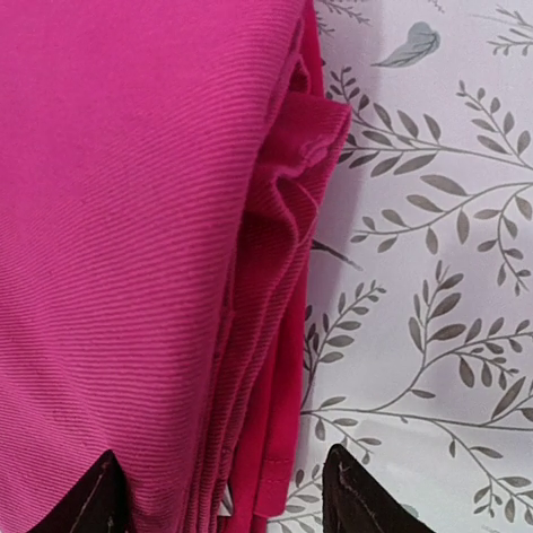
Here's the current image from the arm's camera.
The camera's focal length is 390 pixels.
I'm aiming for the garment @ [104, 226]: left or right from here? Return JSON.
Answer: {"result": "left"}
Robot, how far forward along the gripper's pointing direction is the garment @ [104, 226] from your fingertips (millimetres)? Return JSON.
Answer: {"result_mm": 25}
